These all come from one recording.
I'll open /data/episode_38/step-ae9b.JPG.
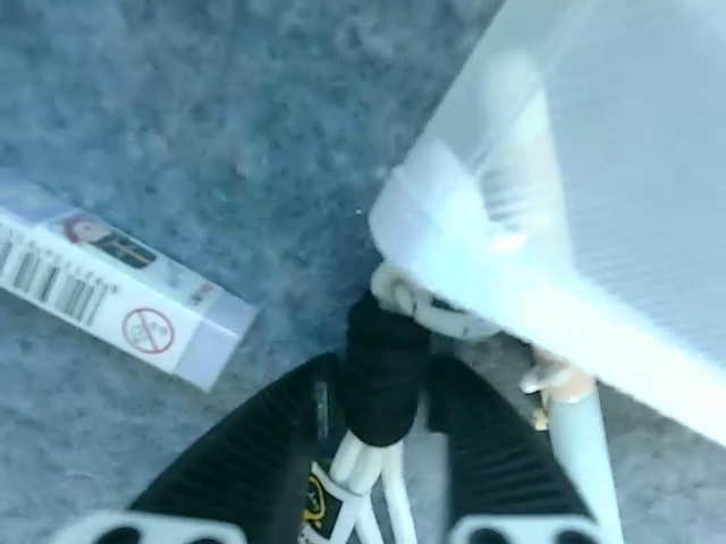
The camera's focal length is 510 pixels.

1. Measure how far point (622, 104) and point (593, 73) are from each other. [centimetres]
0.8 centimetres.
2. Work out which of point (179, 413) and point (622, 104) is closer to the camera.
Point (622, 104).
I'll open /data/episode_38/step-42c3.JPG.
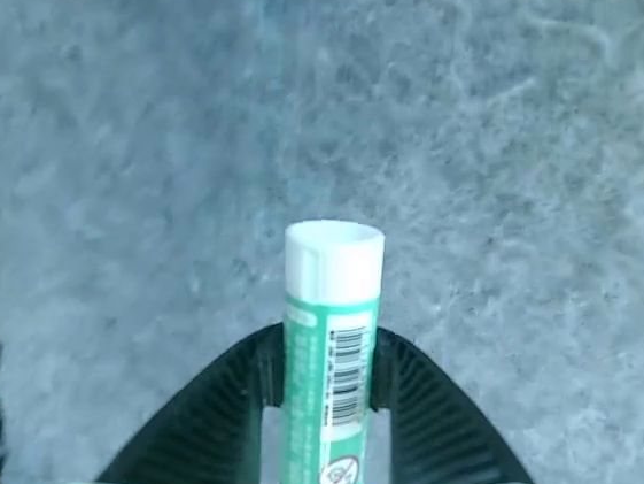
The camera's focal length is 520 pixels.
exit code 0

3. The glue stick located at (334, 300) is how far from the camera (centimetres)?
11.3 centimetres.
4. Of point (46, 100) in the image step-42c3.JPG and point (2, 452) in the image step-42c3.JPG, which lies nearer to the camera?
Point (46, 100) in the image step-42c3.JPG.
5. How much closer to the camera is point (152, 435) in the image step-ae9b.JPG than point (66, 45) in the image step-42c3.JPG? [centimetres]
4.8 centimetres.
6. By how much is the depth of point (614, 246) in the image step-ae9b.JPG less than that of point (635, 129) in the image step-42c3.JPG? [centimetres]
6.2 centimetres.
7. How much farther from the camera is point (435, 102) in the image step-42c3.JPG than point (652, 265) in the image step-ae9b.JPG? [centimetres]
6.2 centimetres.
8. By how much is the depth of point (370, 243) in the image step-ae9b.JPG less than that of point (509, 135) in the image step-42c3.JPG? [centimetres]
6.2 centimetres.
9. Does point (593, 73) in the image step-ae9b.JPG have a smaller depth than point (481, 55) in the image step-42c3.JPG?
Yes.
